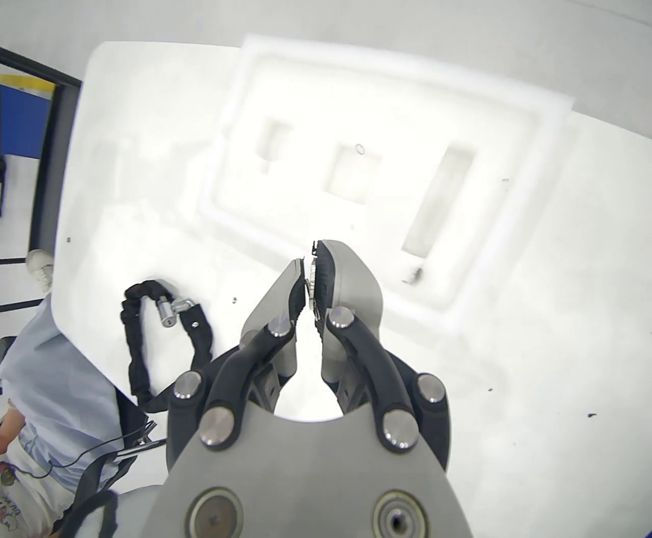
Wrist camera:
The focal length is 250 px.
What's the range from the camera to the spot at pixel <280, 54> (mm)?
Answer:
244 mm
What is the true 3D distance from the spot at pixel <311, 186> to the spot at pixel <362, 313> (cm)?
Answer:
18 cm
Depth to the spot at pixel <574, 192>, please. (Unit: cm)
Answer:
19 cm
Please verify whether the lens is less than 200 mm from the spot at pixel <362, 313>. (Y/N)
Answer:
Y
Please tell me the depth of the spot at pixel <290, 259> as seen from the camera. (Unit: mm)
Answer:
301 mm
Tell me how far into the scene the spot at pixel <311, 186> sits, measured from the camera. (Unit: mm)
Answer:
253 mm
